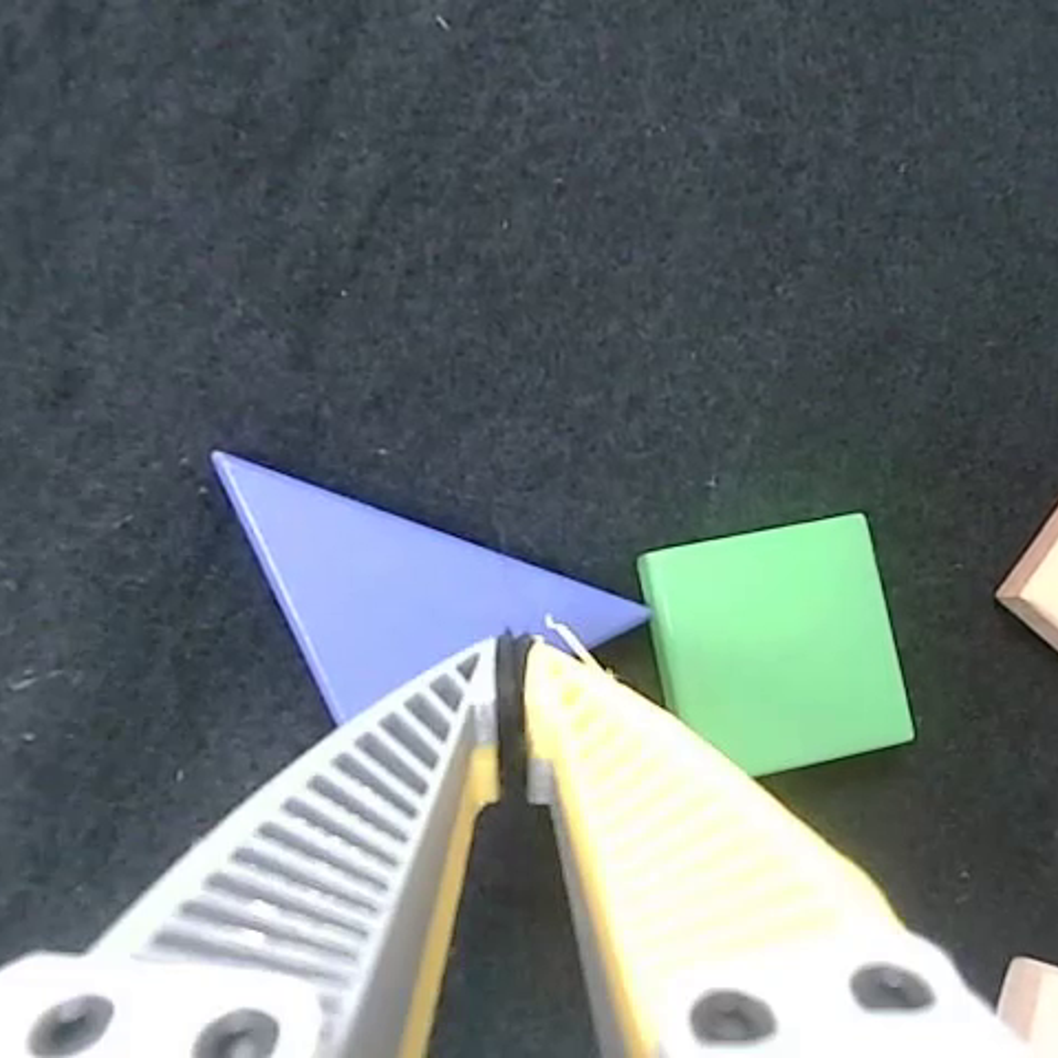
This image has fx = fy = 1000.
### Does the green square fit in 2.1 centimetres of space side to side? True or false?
false

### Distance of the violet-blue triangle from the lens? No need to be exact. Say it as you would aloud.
fourteen centimetres

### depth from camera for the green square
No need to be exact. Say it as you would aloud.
fifteen centimetres

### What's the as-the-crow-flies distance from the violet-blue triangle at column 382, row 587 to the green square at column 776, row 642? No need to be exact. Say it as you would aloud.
six centimetres

